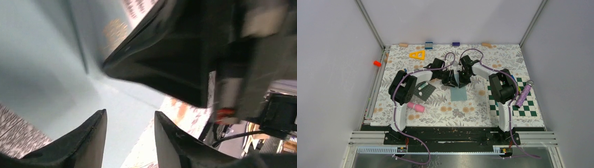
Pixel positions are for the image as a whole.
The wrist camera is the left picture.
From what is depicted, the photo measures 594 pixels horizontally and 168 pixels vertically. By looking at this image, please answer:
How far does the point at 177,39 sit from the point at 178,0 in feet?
0.114

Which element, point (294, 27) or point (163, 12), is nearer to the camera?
point (294, 27)

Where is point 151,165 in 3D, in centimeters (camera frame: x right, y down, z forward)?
(0.4, 10.7, 28.4)

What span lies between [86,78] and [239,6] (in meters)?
0.117

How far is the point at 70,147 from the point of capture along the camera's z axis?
8.0 centimetres

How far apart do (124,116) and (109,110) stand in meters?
0.024

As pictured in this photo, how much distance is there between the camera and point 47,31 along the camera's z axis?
128 millimetres

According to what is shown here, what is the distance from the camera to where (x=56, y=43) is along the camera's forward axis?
5.27 inches

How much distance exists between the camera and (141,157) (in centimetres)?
25.7

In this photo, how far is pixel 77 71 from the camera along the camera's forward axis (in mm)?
152

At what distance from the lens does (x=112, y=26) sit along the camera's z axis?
0.170m

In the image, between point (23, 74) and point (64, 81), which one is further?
point (64, 81)

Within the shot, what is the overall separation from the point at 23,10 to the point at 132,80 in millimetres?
82

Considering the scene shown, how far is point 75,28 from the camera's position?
0.470ft

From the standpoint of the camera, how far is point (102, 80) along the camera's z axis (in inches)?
6.87

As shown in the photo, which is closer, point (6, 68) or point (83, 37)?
point (6, 68)

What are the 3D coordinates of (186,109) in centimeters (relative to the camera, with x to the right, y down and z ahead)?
(5.7, 3.9, 33.0)

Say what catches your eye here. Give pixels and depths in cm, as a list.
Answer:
- envelope (8,40): 11.1 cm
